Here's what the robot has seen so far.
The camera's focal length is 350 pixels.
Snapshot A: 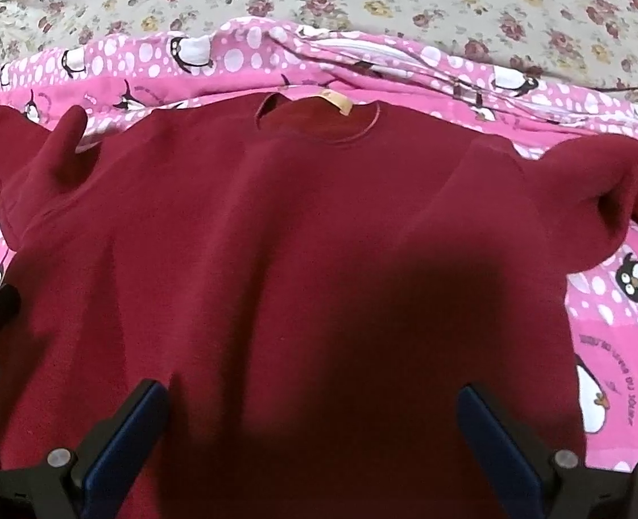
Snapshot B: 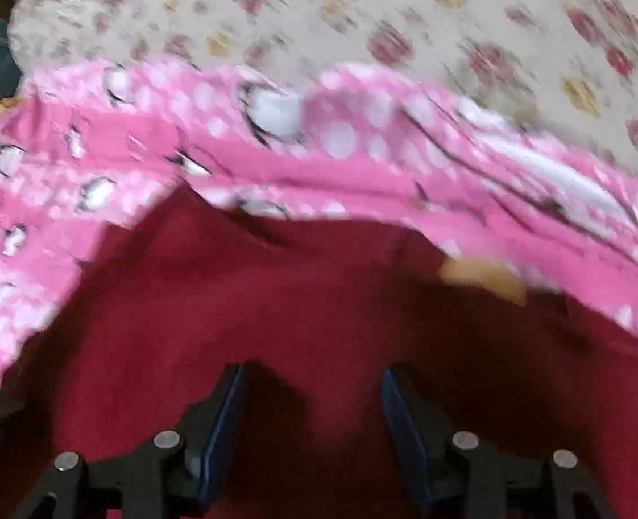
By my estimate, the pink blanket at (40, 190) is 29.9 cm from the camera.
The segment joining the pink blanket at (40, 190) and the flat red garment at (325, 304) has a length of 37.6 cm.
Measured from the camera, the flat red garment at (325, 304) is 12.6 cm away.
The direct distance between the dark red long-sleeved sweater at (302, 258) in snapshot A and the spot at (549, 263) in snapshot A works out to 11.8 cm.
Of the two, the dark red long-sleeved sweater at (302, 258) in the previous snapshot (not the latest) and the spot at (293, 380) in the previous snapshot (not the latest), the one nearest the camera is the spot at (293, 380) in the previous snapshot (not the latest).
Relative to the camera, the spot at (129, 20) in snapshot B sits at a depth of 28.2 cm.
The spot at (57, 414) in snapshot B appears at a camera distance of 10.4 cm.
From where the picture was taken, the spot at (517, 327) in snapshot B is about 11.2 cm away.
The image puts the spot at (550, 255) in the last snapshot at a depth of 16.5 cm.
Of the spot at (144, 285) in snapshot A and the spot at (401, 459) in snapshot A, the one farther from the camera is the spot at (144, 285) in snapshot A.
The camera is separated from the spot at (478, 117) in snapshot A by 27.6 cm.
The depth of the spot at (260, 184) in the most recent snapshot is 23.2 cm.
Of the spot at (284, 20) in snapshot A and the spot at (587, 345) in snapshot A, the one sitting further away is the spot at (284, 20) in snapshot A.
